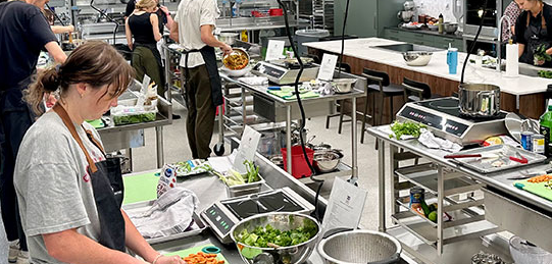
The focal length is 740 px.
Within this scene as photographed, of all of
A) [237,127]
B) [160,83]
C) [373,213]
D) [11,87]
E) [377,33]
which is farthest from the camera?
[377,33]

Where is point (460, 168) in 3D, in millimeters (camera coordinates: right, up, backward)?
(837, -167, -3306)

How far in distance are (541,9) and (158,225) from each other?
4.80m

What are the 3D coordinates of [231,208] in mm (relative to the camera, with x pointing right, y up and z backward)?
(-159, -274, -2666)

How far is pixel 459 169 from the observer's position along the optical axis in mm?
3310

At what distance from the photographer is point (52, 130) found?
1905mm

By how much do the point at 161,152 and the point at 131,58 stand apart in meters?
4.20

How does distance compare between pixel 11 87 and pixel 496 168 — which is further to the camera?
pixel 11 87

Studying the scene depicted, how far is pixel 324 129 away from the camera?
25.8 ft

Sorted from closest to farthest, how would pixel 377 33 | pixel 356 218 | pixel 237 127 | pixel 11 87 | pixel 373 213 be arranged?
pixel 356 218 → pixel 11 87 → pixel 373 213 → pixel 237 127 → pixel 377 33

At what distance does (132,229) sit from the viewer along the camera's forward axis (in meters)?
2.24

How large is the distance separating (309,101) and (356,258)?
3351mm

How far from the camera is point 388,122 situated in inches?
296

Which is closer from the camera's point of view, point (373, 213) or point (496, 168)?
point (496, 168)

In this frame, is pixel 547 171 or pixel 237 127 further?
pixel 237 127

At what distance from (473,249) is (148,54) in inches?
204

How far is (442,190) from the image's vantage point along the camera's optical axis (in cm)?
370

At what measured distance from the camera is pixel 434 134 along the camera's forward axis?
3872 millimetres

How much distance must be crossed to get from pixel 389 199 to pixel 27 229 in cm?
381

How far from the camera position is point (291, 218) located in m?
2.46

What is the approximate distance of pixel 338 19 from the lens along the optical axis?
11629mm

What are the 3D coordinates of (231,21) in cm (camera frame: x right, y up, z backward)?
(-63, 157, -1066)

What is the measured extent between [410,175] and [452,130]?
1.49 ft
